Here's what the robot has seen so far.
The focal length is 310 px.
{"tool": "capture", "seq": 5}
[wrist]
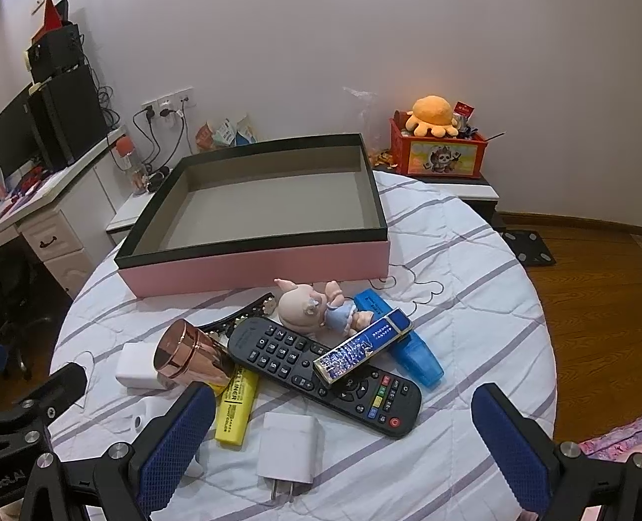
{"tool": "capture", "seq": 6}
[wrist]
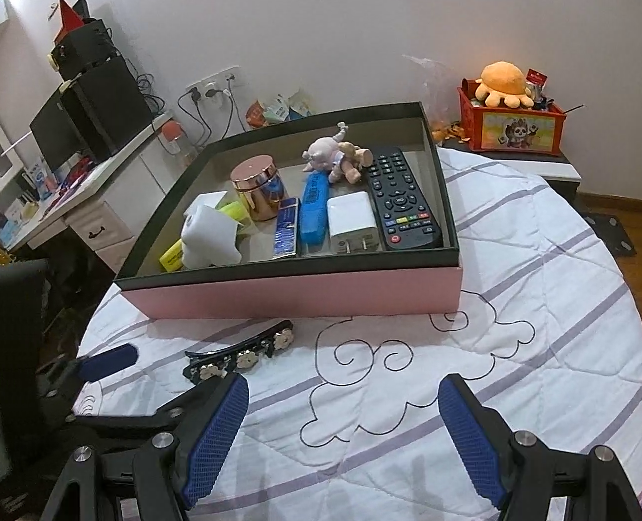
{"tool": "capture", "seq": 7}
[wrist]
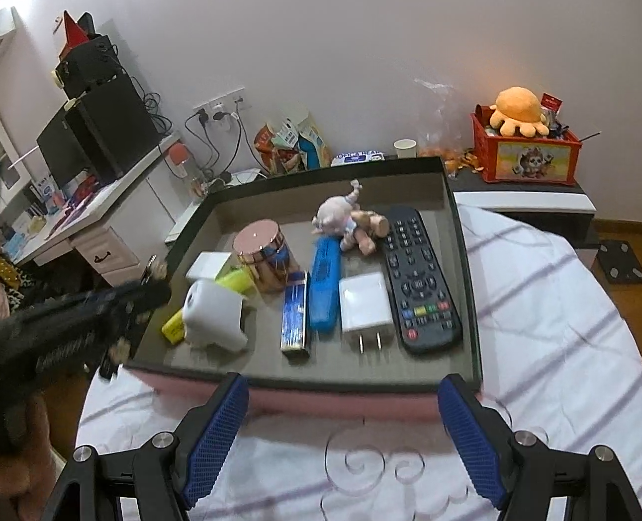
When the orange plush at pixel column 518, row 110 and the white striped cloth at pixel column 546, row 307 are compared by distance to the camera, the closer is the white striped cloth.
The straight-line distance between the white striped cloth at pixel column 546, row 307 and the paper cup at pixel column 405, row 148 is 85 cm.
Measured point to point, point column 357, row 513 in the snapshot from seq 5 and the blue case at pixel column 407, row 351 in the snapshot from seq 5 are 13 cm apart.
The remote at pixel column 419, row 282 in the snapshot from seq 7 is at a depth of 23 cm.
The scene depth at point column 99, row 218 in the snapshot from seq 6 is 88 cm.
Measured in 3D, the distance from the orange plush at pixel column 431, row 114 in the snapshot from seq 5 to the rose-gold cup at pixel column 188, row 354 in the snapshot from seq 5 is 104 cm.
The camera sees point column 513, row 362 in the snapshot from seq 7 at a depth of 17 cm.
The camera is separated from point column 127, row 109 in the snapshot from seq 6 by 92 cm.
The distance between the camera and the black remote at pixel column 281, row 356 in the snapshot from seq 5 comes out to 22 cm.
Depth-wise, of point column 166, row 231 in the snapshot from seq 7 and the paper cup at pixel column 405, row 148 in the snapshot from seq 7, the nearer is the paper cup at pixel column 405, row 148 in the snapshot from seq 7.
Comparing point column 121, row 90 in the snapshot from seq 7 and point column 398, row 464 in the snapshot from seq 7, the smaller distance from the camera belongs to point column 398, row 464 in the snapshot from seq 7.
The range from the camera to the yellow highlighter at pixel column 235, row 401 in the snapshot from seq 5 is 21 cm.
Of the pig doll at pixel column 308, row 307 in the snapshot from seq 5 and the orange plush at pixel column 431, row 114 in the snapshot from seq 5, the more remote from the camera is the orange plush.
